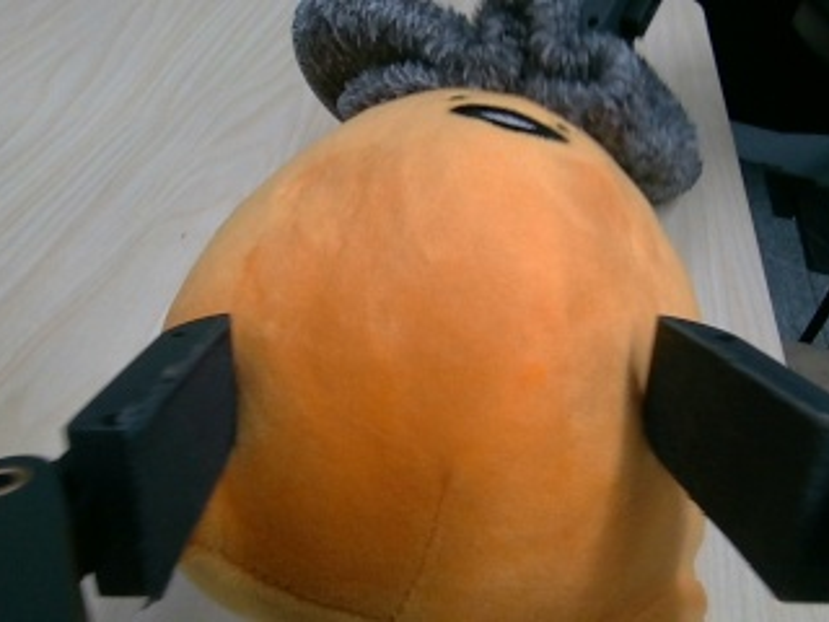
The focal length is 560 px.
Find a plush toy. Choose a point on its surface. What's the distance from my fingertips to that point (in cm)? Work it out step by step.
Where the fingertips would meet: at (442, 343), depth ~ 11.2 cm
Plush toy: at (441, 273), depth ~ 8.5 cm
Ahead = object depth - fingertip depth = 8.5 - 11.2 = -2.7 cm
Right of the fingertips ~ -0.3 cm
Down from the fingertips ~ -1.2 cm
Total distance = sqrt(ahead**2 + right**2 + down**2) = sqrt((-2.7)**2 + (-0.3)**2 + (-1.2)**2) = 3.0 cm
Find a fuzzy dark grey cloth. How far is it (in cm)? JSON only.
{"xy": [384, 50], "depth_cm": 16.2}
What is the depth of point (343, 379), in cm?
8.5
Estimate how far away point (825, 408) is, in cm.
6.3
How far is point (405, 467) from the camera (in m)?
0.084
